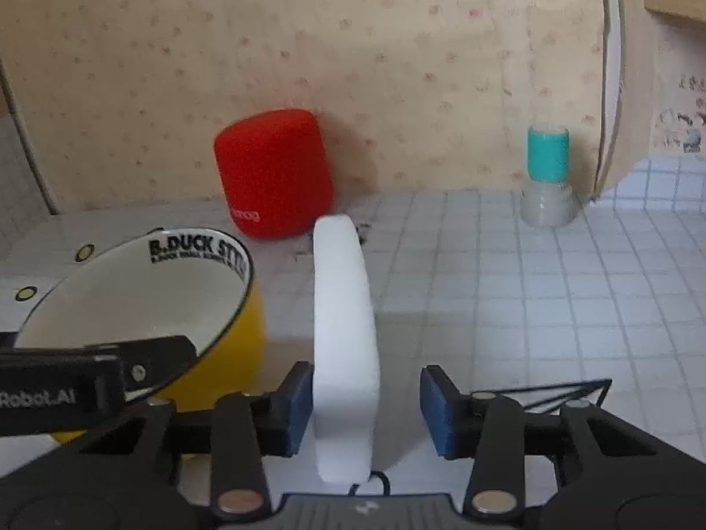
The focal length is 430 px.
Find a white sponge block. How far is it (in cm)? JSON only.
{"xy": [346, 365], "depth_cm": 11.2}
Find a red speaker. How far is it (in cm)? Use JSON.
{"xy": [272, 163], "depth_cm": 27.4}
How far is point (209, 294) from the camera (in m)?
0.20
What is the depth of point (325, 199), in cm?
31.0
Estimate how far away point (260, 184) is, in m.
0.28
